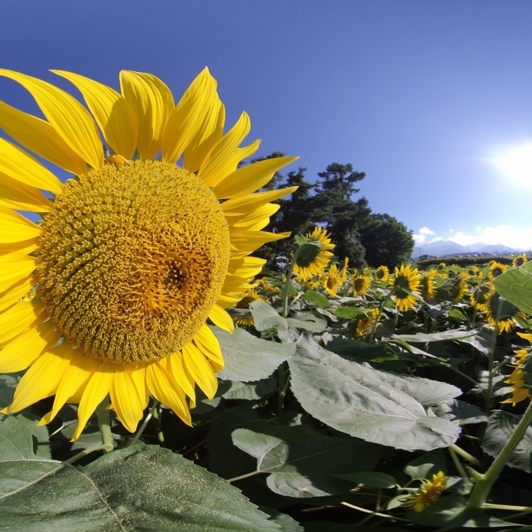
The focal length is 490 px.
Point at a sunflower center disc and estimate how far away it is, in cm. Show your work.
Position in the image: (132, 260)
Endpoints: (89, 354), (176, 167)
Span in pixels = sqrt((176 - 89)^2 + (354 - 167)^2) = 206 px
Actual span: about 14.7 cm
Distance from the camera = focal length * actual span / span in pixels = 490 * 14.7 / 206 = 35.0 cm
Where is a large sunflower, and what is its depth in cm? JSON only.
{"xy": [97, 243], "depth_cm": 33.6}
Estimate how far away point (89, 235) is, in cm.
33.6
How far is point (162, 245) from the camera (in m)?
0.353
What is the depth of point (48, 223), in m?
0.342
